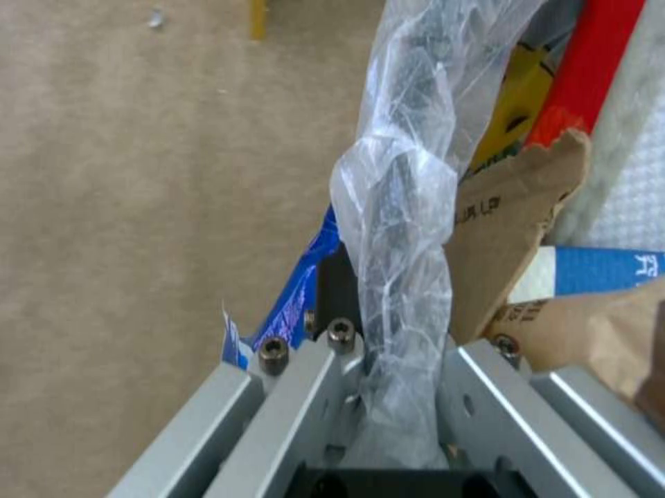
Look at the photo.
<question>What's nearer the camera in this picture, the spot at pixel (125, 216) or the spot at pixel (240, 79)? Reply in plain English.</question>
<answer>The spot at pixel (125, 216).</answer>
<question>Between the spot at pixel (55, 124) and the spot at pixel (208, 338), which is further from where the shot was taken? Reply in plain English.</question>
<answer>It's the spot at pixel (55, 124).</answer>
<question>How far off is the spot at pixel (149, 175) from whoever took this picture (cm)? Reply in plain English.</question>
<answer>Looks like 48.5 centimetres.</answer>
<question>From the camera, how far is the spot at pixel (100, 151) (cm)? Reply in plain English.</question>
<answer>That's 48.8 centimetres.</answer>
